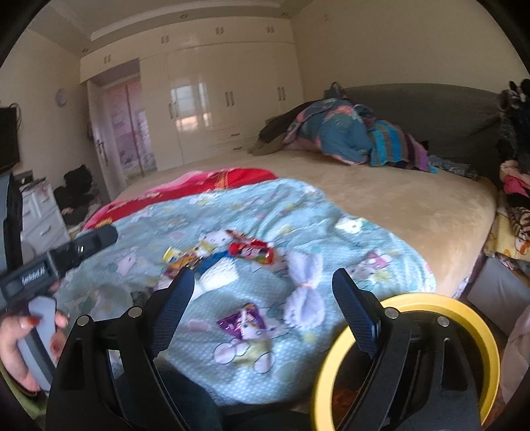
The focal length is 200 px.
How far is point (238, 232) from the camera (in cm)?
49.0
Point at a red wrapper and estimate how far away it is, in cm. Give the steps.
Position in the image: (262, 255)
Opposite edges: (228, 250), (274, 256)
Size in pixels = √((274 − 228)² + (256 − 250)²) = 46 px
True size ≈ 9.6 cm
Distance = focal length × true size / size in pixels = 200 × 9.6 / 46 = 41.7 cm
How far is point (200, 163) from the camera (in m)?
1.702
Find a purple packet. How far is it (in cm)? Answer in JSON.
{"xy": [245, 324], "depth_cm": 26.2}
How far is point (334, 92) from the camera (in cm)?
164.4
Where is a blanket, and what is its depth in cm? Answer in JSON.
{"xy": [273, 367], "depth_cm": 19.9}
